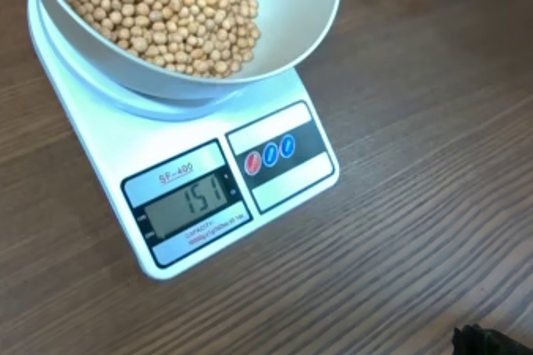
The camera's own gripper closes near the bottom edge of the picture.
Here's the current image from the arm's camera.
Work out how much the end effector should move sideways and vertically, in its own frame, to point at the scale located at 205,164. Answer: Shift 1.4 cm left and 6.1 cm down.
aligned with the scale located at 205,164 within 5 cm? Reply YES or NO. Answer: NO.
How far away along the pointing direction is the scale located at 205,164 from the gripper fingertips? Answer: 20.6 cm in the pointing direction.
